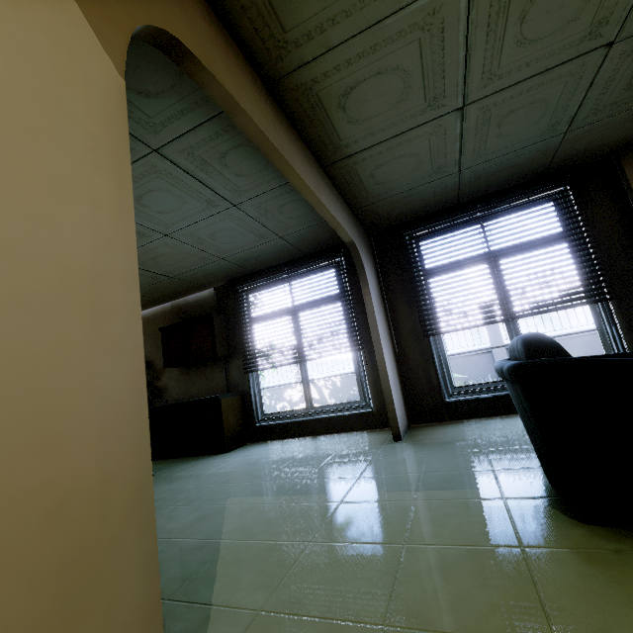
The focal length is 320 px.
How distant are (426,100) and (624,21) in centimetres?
129

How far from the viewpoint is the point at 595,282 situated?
365 cm

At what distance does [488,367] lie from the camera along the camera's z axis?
31.3 feet

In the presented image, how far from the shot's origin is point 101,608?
602mm

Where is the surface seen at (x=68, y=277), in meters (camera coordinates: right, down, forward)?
(-0.54, -0.08, 0.69)

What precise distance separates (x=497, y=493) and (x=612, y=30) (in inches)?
125

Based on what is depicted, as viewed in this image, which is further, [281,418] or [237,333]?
[237,333]

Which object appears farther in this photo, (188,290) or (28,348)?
(188,290)

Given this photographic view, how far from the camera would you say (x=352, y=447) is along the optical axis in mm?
3674

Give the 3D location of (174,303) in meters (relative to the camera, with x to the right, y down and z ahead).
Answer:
(-2.79, -0.26, 6.21)

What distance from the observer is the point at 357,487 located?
239cm

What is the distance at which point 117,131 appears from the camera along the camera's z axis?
90 cm

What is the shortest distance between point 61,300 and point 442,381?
4254 millimetres

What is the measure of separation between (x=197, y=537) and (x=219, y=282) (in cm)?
428

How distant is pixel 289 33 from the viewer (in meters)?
1.83

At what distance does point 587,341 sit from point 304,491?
9.76 meters

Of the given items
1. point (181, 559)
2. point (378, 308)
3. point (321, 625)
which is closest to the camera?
point (321, 625)

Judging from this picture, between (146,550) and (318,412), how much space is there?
4.21 metres

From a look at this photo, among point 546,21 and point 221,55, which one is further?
point 546,21

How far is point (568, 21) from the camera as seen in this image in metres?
2.05

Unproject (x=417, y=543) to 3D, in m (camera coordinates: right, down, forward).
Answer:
(0.49, 1.09, 1.52)

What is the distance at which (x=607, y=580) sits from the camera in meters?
1.10

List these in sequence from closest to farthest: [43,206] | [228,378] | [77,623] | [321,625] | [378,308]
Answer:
[77,623] → [43,206] → [321,625] → [378,308] → [228,378]
